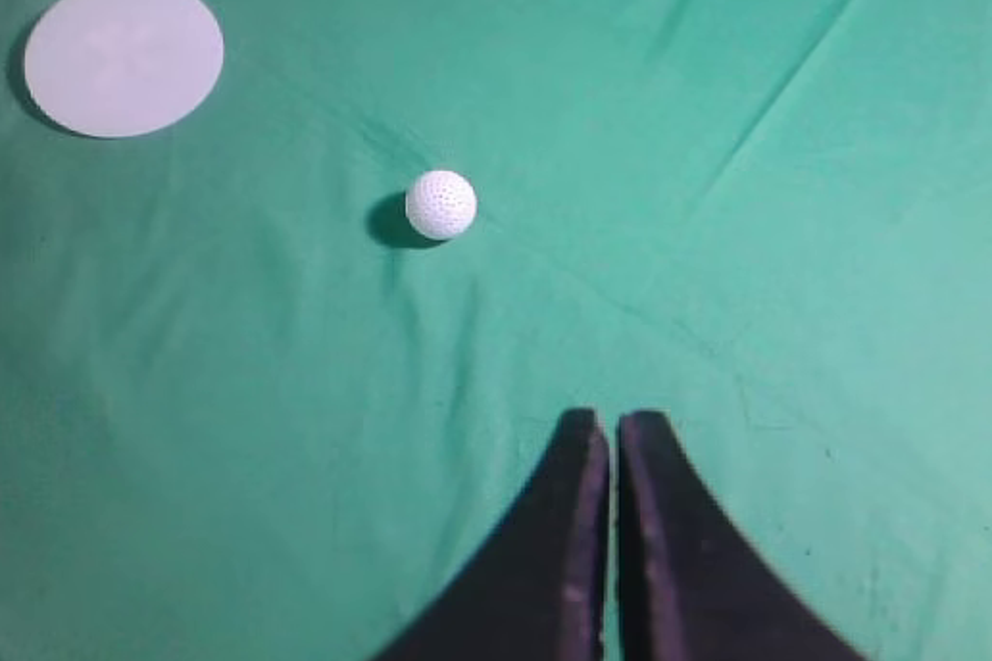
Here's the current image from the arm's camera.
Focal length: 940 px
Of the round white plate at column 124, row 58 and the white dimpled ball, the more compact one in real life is the white dimpled ball.
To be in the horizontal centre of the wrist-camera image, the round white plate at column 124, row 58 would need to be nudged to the right.
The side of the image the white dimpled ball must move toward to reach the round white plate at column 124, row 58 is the left.
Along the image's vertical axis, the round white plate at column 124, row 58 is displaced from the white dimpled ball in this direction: up.
